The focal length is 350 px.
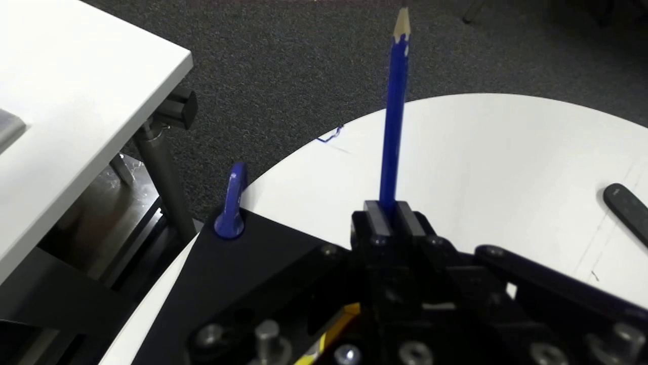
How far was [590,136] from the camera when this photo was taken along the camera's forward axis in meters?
0.541

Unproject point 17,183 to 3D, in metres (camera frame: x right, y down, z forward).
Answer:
(-0.275, 0.002, 0.318)

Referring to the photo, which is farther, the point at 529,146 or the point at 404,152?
the point at 529,146

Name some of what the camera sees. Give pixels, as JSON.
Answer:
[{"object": "tilted blue pencil", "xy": [394, 121]}]

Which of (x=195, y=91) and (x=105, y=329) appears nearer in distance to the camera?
(x=105, y=329)

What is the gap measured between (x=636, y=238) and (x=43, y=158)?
0.709 m

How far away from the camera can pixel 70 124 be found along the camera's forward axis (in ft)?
1.165

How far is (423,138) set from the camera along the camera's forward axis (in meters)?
0.469

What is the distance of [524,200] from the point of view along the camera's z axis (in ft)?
1.497

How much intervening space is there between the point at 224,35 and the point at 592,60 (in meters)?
1.945

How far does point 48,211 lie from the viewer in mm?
315

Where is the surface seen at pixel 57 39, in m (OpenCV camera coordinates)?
(-0.301, -0.164, 0.399)

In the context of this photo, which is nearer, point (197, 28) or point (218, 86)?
point (218, 86)

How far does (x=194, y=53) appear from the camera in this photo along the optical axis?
140.6 centimetres

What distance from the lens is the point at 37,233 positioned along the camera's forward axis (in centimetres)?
31.4

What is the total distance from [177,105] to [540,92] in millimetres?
1816

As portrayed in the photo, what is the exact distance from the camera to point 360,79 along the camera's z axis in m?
1.522

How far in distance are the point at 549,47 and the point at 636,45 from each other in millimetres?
648
